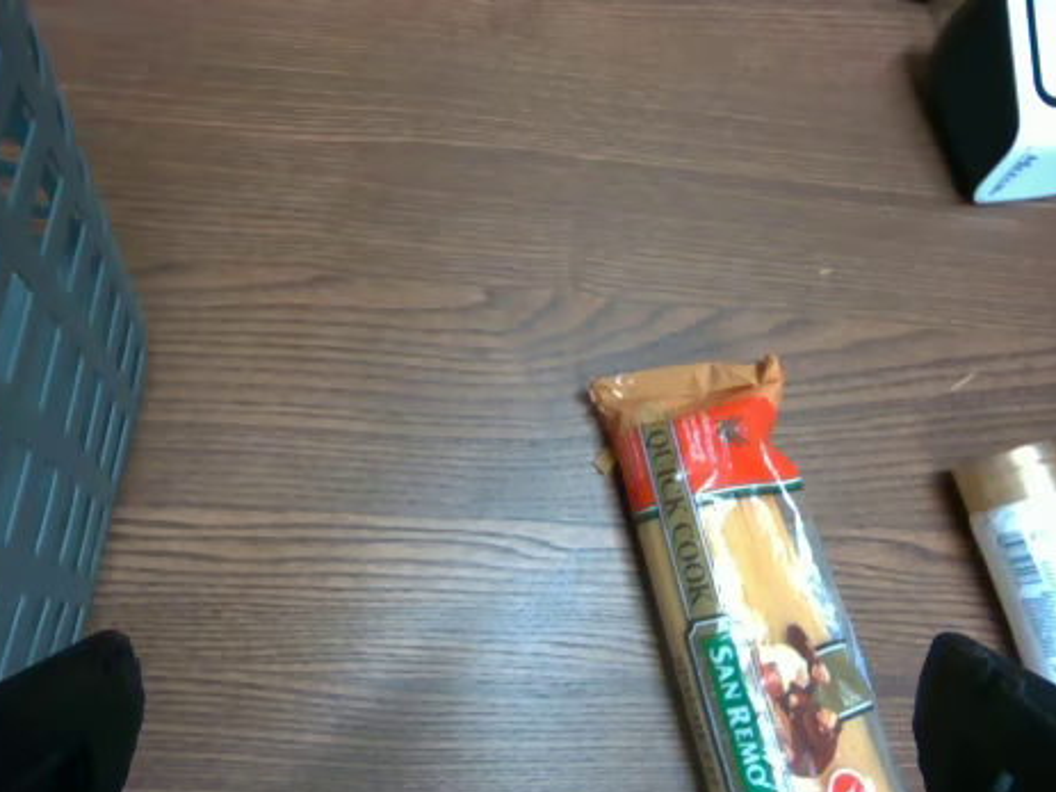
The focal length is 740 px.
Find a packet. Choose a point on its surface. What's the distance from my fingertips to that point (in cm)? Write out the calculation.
Where the fingertips would meet: pixel (509, 675), depth ~ 9.5 cm
Packet: pixel (774, 683), depth ~ 31.1 cm
Ahead = object depth - fingertip depth = 31.1 - 9.5 = 21.6 cm
Right of the fingertips ~ 10.9 cm
Down from the fingertips ~ 8.0 cm
Distance = sqrt(ahead**2 + right**2 + down**2) = sqrt(21.6**2 + 10.9**2 + 8.0**2) = 25.5 cm
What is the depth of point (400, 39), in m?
0.435
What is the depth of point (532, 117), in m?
0.433
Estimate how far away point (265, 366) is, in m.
0.361
